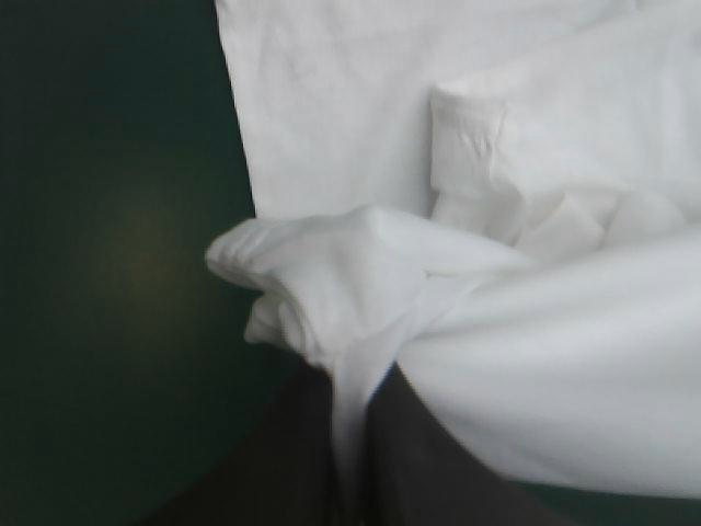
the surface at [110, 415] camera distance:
252 millimetres
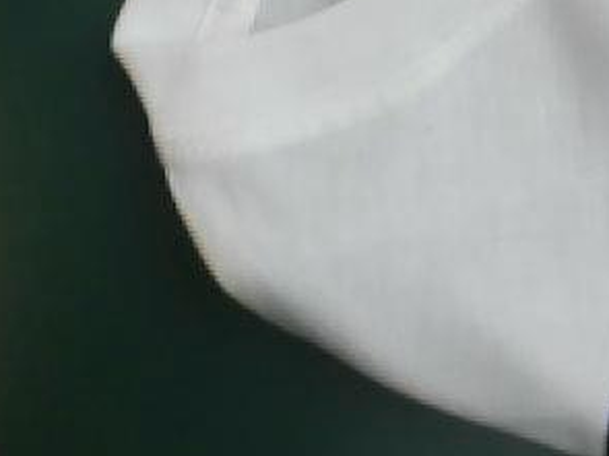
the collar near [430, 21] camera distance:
218 millimetres
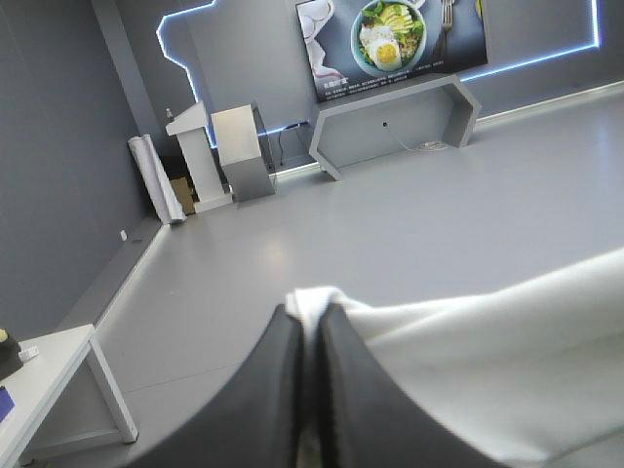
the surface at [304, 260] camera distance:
3626 millimetres
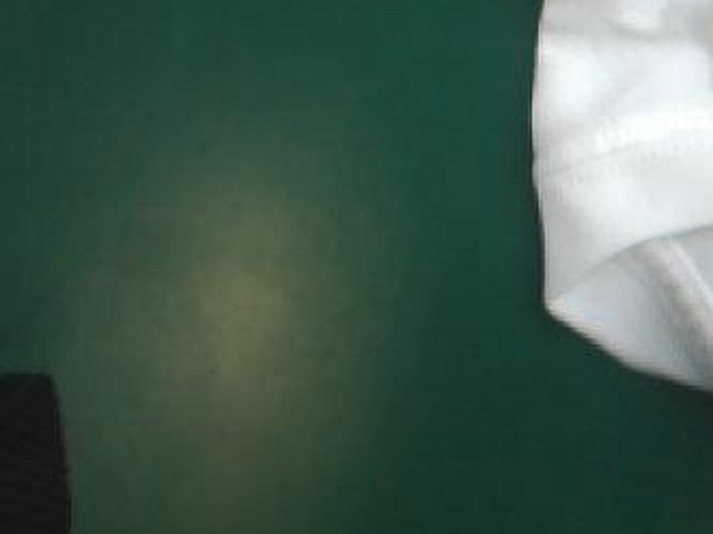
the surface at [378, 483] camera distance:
231 millimetres
